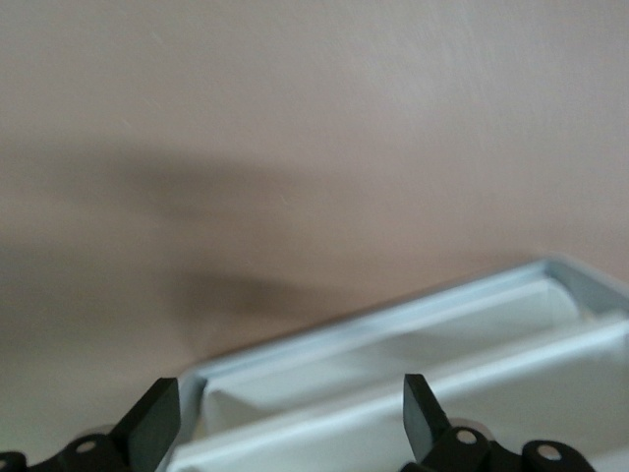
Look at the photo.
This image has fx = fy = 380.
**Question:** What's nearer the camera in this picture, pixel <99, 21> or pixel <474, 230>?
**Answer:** pixel <99, 21>

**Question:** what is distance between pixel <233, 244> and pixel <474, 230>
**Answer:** roughly 16.7 centimetres

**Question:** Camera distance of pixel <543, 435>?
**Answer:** roughly 23.0 centimetres

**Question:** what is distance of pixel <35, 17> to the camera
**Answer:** roughly 21.2 centimetres

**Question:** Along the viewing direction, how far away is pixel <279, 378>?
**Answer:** roughly 26.6 centimetres

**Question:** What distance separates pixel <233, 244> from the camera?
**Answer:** roughly 26.2 centimetres

